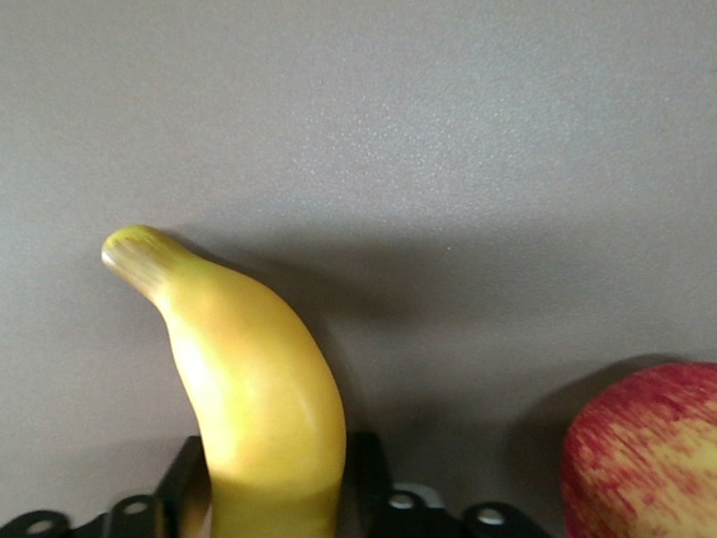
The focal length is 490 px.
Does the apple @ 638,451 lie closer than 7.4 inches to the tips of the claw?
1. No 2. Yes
2.
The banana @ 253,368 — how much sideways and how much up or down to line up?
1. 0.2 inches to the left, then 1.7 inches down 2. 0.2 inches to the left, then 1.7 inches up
2.
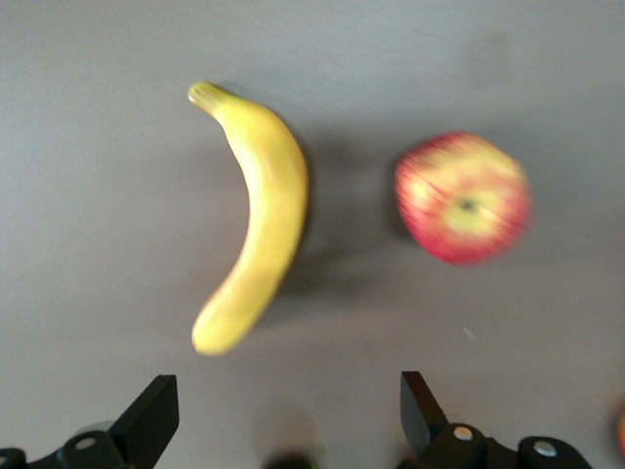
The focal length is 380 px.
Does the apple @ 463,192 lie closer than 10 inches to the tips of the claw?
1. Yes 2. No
1.
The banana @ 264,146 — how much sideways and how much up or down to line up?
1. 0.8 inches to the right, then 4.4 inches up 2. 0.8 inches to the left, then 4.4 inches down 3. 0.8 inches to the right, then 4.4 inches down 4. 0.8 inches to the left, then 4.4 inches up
4.
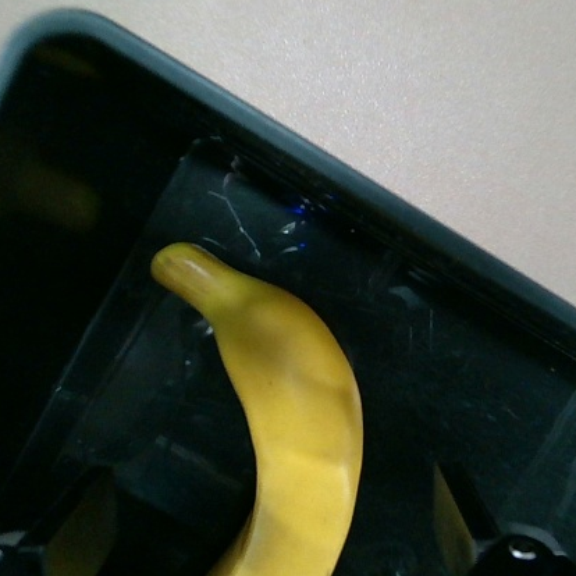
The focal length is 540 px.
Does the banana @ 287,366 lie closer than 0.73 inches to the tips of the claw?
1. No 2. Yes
1.
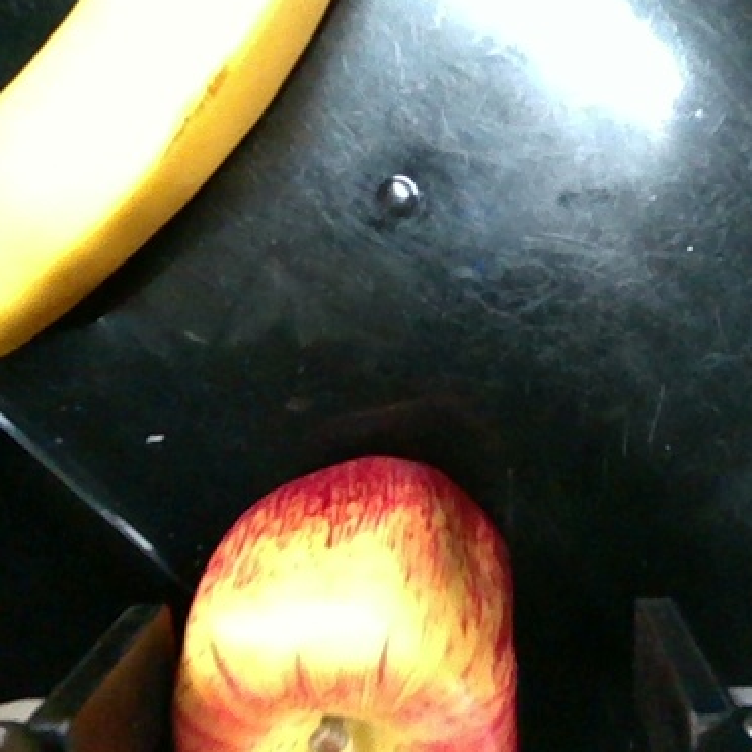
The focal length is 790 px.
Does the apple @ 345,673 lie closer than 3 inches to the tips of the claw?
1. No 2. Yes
2.
